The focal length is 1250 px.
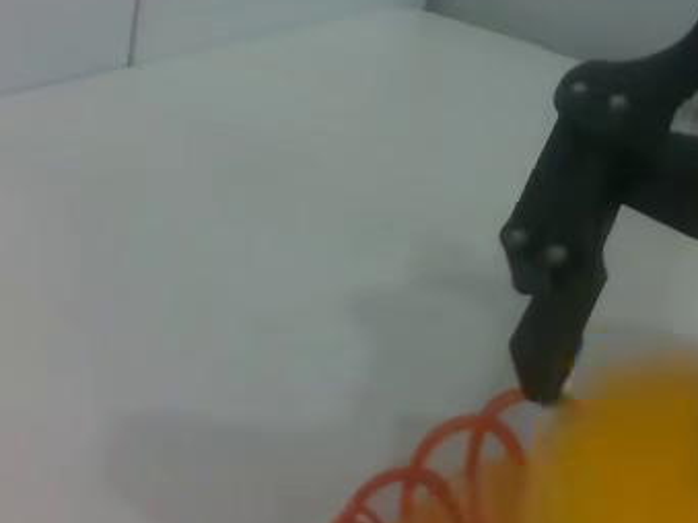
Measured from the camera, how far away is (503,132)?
765mm

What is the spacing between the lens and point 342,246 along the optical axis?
567 mm

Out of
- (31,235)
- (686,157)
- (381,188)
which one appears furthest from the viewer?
(381,188)

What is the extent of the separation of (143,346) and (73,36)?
0.947 ft

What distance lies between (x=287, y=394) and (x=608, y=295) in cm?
19.1

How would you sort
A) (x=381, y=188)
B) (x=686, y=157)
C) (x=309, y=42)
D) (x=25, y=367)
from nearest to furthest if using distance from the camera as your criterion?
(x=686, y=157)
(x=25, y=367)
(x=381, y=188)
(x=309, y=42)

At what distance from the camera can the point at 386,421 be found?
44.0 centimetres

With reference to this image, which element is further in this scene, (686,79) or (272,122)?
(272,122)

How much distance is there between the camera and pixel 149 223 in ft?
1.81

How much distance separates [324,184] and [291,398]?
0.684 feet

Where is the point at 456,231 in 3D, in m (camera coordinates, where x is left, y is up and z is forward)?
(-0.052, 0.014, 0.607)

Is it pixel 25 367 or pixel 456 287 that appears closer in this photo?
pixel 25 367

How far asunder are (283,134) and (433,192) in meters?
0.10

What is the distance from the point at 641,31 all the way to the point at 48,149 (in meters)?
0.56

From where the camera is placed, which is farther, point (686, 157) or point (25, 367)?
point (25, 367)

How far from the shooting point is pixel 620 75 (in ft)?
1.13

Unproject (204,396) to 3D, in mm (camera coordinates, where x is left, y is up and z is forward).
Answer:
(49, -46, 433)

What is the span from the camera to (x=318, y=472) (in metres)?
0.41

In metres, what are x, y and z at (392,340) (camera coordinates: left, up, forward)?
(-0.017, -0.031, 0.494)

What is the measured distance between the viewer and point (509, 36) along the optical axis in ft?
3.44

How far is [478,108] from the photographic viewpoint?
0.81 m

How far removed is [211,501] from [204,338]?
0.321 ft

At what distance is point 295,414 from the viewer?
17.05 inches
